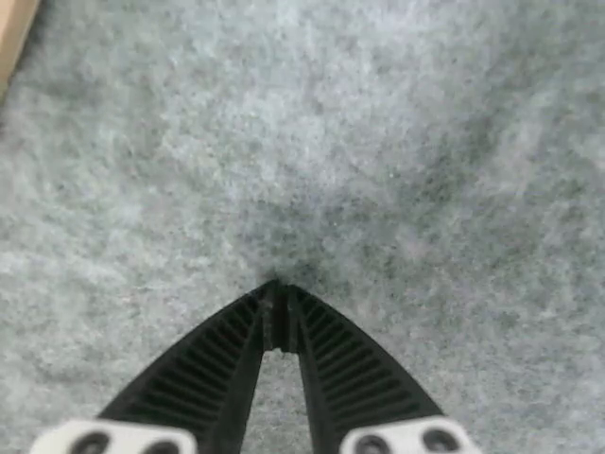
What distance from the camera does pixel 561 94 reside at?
10.6 centimetres

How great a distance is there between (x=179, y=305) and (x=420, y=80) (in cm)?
8.7

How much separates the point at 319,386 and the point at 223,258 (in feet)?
0.146

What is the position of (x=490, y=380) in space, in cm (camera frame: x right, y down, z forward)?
(5.4, 4.6, 12.8)

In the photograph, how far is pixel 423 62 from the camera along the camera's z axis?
10.4 cm

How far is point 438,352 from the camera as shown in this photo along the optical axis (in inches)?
4.92

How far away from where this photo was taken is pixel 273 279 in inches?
4.61

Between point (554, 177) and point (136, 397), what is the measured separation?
4.34 inches

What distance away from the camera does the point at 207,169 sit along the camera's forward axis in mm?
109

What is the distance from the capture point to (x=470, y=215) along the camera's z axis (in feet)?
0.373

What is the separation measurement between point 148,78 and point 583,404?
155mm

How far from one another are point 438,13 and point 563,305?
0.086 metres

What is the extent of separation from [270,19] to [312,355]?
7.8cm

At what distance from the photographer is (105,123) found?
10.5 centimetres

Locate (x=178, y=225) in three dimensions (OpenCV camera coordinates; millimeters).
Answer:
(-35, 0, 112)

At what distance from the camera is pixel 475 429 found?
5.25 inches

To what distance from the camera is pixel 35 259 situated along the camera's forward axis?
0.374 feet

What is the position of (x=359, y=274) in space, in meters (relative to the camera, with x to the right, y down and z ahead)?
(0.013, 0.013, 0.117)

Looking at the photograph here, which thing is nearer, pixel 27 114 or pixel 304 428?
pixel 27 114

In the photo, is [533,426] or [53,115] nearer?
[53,115]

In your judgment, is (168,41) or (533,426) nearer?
(168,41)
